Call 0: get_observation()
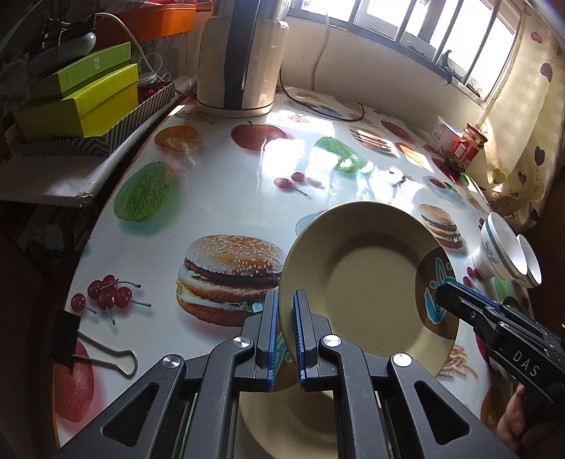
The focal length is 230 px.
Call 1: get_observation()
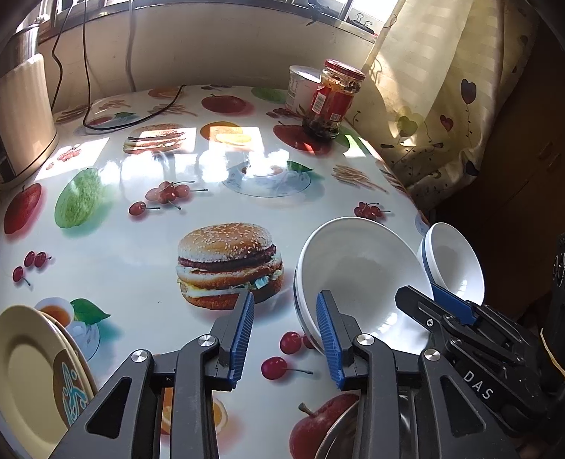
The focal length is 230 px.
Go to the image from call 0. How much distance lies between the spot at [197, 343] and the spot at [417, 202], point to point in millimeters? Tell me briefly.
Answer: My estimate is 342 mm.
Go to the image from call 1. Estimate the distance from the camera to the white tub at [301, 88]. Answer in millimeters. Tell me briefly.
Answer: It's roughly 350 mm from the lens.
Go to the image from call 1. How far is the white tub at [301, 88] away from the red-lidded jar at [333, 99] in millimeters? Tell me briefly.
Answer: I'd say 89 mm.
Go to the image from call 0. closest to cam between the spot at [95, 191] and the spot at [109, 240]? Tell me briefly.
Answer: It's the spot at [109, 240].
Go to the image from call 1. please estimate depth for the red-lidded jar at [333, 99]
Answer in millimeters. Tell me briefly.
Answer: 296 mm from the camera.
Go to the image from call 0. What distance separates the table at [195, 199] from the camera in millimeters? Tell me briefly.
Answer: Its depth is about 223 mm.
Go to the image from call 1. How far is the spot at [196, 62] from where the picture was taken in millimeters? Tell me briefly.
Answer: That's 373 mm.
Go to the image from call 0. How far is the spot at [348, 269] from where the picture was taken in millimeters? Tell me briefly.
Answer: The depth is 150 mm.
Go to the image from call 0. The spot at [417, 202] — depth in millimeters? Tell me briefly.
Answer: The camera is 307 mm from the spot at [417, 202].
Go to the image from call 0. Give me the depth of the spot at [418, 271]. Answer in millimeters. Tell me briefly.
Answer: I'd say 157 mm.
